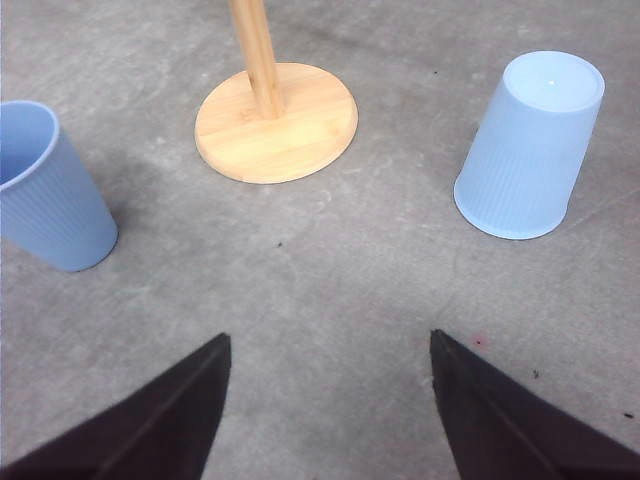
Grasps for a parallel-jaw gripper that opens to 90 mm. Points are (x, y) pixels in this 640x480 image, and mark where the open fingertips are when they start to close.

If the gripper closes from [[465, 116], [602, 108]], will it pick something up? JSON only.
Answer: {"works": true}

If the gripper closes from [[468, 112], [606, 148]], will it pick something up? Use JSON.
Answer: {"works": true}

